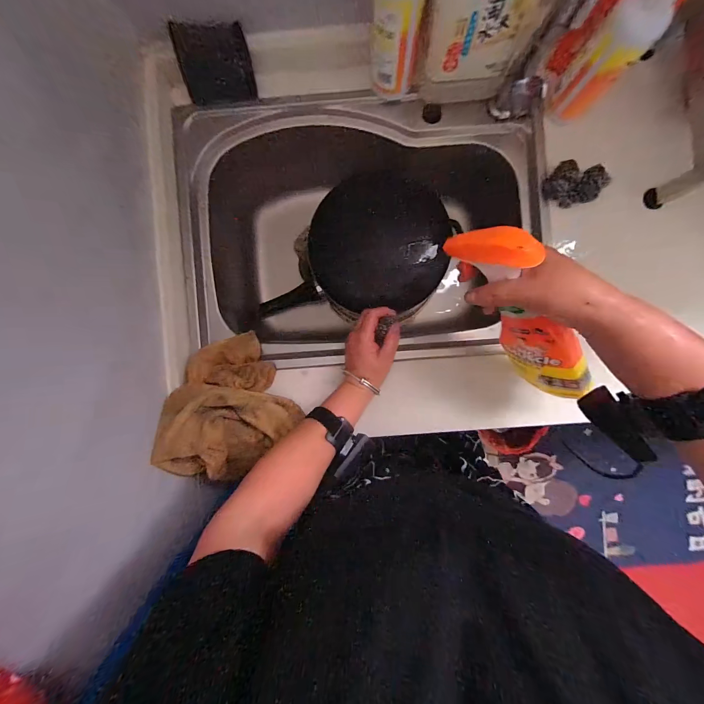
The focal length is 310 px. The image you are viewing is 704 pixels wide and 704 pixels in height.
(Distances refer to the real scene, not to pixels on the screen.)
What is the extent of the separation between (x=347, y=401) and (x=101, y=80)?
1.670ft

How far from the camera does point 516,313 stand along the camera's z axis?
0.334 m

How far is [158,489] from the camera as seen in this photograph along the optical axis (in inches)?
16.41

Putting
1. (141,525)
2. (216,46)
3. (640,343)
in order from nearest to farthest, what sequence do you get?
(640,343), (141,525), (216,46)

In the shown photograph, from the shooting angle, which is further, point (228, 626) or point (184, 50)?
point (184, 50)

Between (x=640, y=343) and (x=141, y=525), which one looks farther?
(x=141, y=525)

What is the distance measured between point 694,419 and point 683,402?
0.015 metres

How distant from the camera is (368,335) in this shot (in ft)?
1.377

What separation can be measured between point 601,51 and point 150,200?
62.2 cm

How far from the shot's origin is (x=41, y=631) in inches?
10.75

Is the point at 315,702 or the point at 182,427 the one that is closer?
the point at 315,702

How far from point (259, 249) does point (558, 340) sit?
0.546m

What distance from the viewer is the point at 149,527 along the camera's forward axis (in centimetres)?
39.5

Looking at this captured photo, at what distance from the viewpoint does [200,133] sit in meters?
0.484

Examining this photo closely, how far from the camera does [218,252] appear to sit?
52.9 cm

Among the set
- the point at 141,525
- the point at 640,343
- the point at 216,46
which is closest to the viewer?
the point at 640,343

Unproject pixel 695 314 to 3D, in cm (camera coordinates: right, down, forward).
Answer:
(60.5, -6.6, 54.1)

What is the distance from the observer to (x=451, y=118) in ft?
1.599

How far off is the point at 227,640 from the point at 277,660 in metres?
0.055

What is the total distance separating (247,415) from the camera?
43.5 cm

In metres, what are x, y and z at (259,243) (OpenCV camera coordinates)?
(-0.188, -0.222, 0.628)

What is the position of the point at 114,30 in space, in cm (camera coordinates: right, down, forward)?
(-31.1, -42.1, 40.3)

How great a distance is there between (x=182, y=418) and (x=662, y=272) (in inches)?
32.70
